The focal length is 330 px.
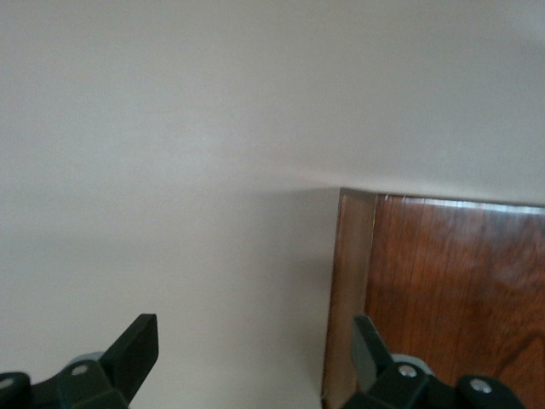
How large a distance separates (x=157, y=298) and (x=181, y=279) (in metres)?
0.052

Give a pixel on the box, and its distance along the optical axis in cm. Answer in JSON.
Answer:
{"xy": [443, 298], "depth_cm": 29.8}

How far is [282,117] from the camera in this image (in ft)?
1.639

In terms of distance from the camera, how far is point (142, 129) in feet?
1.675

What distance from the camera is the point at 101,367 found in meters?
0.113

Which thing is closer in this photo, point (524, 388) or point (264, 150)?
point (524, 388)

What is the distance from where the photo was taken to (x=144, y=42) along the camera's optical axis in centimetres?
50.0

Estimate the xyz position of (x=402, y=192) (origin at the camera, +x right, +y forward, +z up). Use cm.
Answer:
(19.3, 50.1, 2.4)

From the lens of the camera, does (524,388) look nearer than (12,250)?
Yes

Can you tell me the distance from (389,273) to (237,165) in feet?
0.963

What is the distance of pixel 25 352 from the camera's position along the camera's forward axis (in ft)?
1.802

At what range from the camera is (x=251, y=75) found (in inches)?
19.55

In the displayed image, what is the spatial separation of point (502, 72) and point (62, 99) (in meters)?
0.669

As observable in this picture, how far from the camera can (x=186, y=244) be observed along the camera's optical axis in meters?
0.522

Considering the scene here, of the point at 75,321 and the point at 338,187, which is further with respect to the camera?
the point at 75,321

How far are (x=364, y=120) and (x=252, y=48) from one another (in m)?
0.199

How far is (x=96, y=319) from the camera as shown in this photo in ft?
1.770

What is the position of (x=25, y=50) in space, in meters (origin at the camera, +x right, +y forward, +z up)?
(-0.389, 0.510, 0.245)
